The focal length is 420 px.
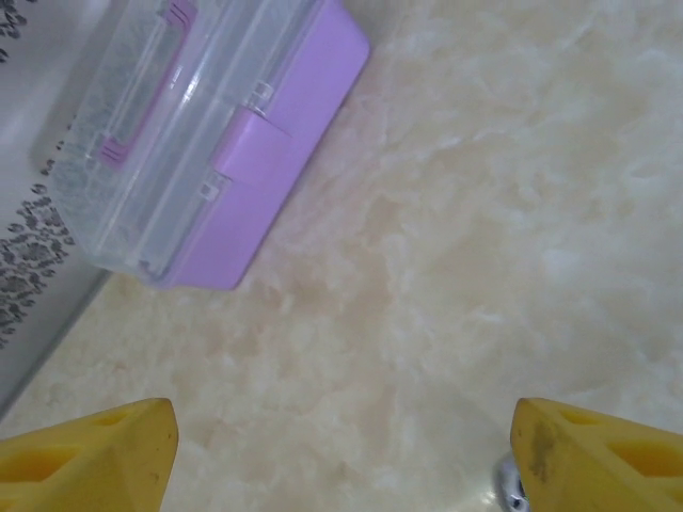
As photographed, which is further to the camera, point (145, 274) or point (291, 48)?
point (145, 274)

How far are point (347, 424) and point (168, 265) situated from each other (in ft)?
0.574

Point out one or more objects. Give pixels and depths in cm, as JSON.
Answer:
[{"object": "tool kit", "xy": [213, 138], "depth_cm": 29.0}]

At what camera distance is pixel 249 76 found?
284mm

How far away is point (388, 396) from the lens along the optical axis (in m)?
0.276

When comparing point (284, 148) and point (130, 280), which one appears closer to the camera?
point (284, 148)

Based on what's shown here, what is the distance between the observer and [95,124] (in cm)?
32.5

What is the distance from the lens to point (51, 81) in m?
0.376

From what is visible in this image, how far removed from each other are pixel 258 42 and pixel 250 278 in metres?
0.189

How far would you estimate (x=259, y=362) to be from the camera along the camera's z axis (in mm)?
347

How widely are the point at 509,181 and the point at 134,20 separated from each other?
0.307 m

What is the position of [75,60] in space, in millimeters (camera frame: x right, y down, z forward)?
(-239, -180, 372)

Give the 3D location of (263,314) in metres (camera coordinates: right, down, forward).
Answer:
(-0.066, 0.045, 0.355)

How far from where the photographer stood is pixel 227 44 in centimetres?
27.0

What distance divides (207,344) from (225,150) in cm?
18.9

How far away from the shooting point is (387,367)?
0.921ft

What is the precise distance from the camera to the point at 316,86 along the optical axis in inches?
12.42

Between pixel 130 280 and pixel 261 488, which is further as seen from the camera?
pixel 130 280
